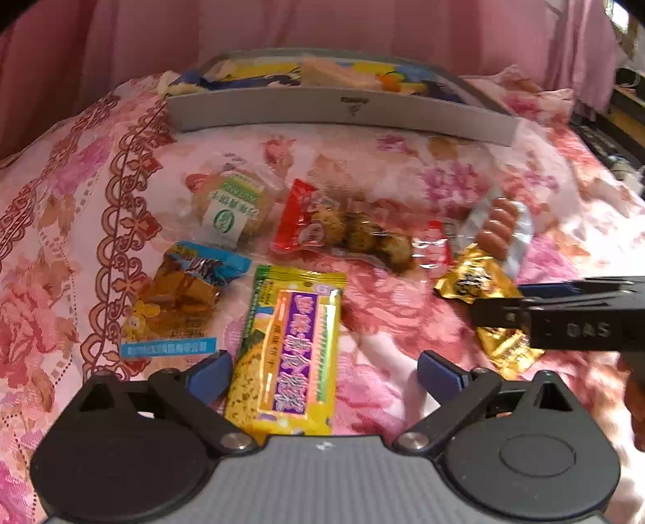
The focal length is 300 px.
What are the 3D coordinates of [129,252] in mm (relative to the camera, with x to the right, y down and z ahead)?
(-134, -8, 180)

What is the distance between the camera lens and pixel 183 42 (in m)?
0.401

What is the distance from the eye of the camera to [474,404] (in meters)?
0.070

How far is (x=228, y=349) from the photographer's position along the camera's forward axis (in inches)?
6.17

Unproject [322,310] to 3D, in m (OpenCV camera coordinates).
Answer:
(0.000, 0.027, 0.168)

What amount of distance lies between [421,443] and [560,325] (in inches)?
4.32

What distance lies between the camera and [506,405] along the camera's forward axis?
78 mm

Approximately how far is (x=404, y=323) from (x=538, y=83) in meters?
0.586

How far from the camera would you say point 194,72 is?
0.928 ft

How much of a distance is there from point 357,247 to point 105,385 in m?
0.173

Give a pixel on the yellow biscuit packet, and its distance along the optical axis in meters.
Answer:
(292, 348), 0.151 meters

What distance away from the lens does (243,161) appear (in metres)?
0.218

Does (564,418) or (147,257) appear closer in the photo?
(564,418)

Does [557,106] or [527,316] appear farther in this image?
[557,106]

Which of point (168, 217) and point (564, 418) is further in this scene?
point (168, 217)

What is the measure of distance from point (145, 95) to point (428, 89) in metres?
0.366

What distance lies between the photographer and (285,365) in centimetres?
14.3

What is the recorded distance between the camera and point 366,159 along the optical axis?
0.238 m
